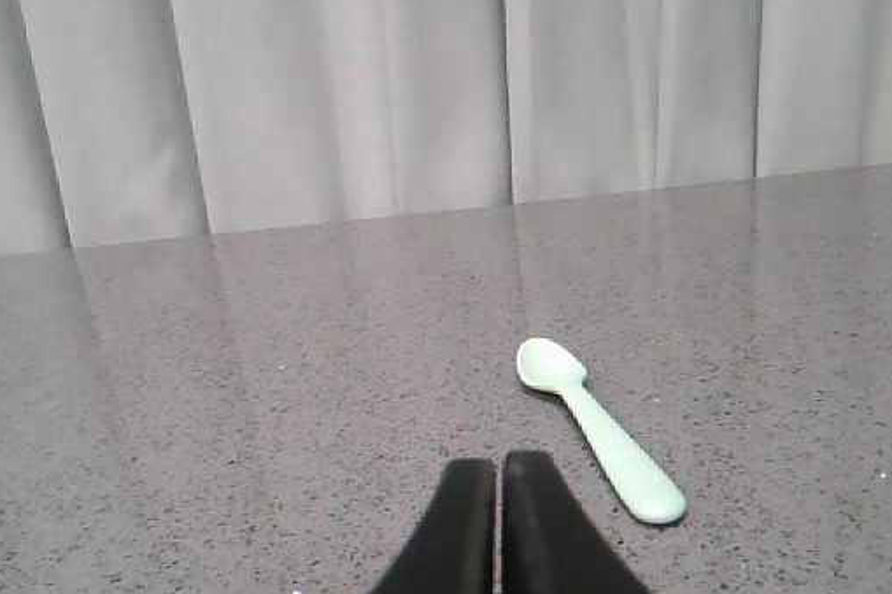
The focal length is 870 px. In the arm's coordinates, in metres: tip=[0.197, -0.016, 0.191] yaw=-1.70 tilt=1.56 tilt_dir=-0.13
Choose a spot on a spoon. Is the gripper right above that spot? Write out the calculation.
Spoon: at (603, 433)
Spot straight below the gripper: below the image
Error right in the image: about 0.046 m
Error up in the image: about 0.222 m
Image right, in the arm's axes = (cos(yaw), sin(yaw)) = (cos(-1.70), sin(-1.70)) = (-0.129, -0.992)
Image up, in the arm's axes = (-sin(yaw), cos(yaw)) = (0.992, -0.129)
Move = error right * image right + error up * image up = 0.046 * (-0.129, -0.992) + 0.222 * (0.992, -0.129) = (0.214, -0.074) m
Goal = tip + move = (0.197, -0.016) + (0.214, -0.074) = (0.411, -0.090) m
Length of the move = sqrt(0.214^2 + (-0.074)^2) = 0.226 m
Lined up (within 0.02 m)? 0.226 >= 0.02, so no
